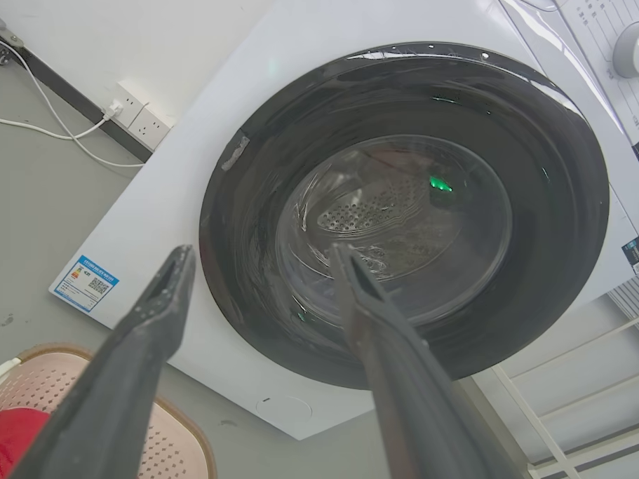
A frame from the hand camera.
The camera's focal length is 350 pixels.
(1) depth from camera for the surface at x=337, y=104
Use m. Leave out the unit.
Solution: 0.359
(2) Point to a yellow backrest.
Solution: not in frame
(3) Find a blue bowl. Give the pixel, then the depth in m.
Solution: no blue bowl in this image
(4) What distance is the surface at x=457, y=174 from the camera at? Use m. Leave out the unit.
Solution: 0.450
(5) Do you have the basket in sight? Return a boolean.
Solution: true
